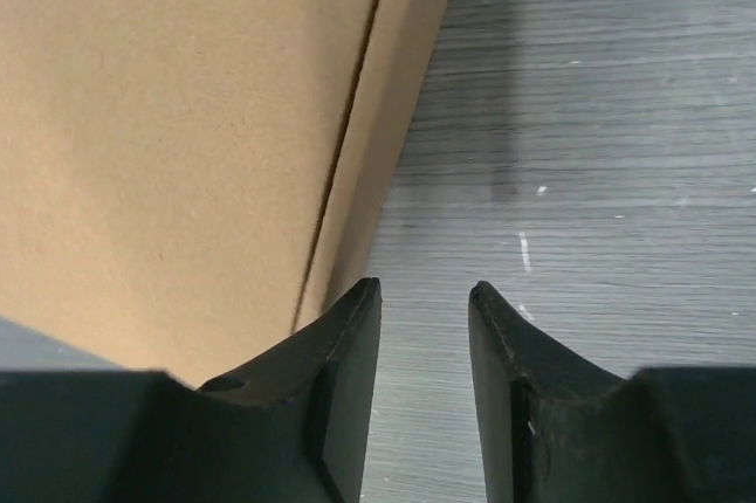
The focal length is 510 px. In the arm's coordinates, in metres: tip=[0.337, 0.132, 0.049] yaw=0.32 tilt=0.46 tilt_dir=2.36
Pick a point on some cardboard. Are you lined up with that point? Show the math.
Cardboard: pixel (184, 77)
Going straight down, the gripper lands at: (446, 232)
Error right in the picture ≈ -0.063 m
Error up in the picture ≈ 0.060 m
Picture right, in the arm's axes = (cos(yaw), sin(yaw)) = (cos(0.32), sin(0.32)) = (0.949, 0.315)
Picture up, in the arm's axes = (-sin(yaw), cos(yaw)) = (-0.315, 0.949)
Move = error right * picture right + error up * picture up = -0.063 * (0.949, 0.315) + 0.060 * (-0.315, 0.949) = (-0.079, 0.037) m
Target = tip + move = (0.337, 0.132) + (-0.079, 0.037) = (0.258, 0.169) m
Length of the move = sqrt((-0.079)^2 + 0.037^2) = 0.087 m
Lined up (within 0.02 m)? 0.087 >= 0.02, so no
